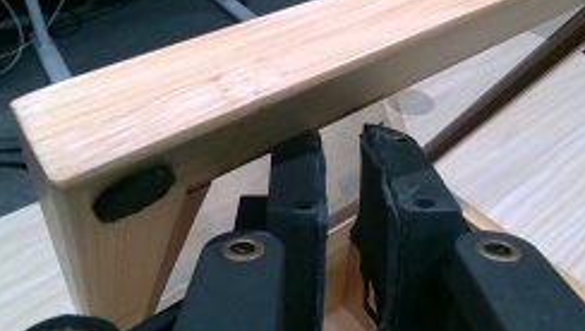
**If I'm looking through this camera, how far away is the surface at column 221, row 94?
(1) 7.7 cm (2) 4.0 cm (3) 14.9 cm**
1

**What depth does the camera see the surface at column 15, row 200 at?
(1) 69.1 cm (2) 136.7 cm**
2

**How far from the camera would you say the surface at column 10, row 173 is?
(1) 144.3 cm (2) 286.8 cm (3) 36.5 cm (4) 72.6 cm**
1

